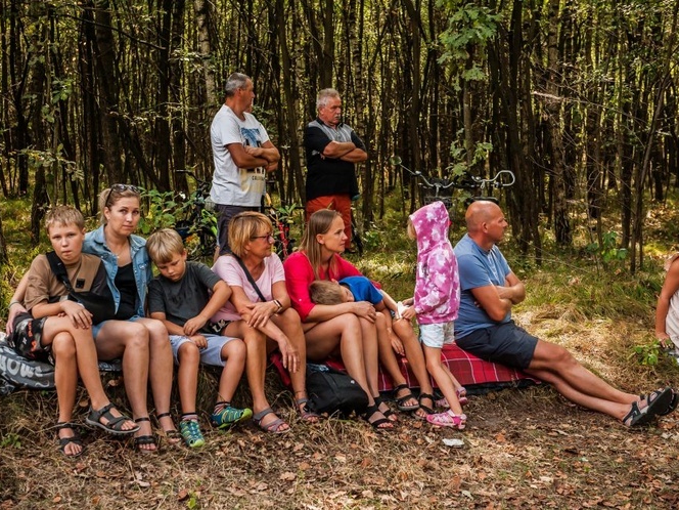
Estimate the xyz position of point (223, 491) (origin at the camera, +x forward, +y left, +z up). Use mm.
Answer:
(3811, 560, -1137)

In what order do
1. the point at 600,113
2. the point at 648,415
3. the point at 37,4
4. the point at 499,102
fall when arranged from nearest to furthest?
the point at 648,415, the point at 37,4, the point at 600,113, the point at 499,102

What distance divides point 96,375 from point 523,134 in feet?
26.8

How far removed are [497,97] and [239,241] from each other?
23.7 ft

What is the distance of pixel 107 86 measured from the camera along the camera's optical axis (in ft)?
28.9

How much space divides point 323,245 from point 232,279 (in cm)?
61

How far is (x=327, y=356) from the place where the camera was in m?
4.91

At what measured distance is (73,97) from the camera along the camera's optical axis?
13424mm

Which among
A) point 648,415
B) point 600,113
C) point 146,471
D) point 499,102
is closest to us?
point 146,471

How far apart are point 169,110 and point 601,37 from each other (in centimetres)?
752

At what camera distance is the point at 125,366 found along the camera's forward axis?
4.11m

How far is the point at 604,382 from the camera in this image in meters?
5.04

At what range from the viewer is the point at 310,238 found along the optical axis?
4852mm

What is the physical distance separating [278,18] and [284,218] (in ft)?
8.00

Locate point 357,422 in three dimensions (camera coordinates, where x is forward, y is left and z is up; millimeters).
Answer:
(4550, -103, -964)

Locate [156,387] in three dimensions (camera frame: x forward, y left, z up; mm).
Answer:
(4223, 976, -708)

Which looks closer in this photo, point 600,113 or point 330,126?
point 330,126

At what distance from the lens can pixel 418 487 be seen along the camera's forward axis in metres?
3.95

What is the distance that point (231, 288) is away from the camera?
4545 millimetres

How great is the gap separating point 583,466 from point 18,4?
668cm

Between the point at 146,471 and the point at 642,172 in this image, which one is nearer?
the point at 146,471

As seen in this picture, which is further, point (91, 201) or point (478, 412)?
point (91, 201)

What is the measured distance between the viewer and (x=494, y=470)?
419cm
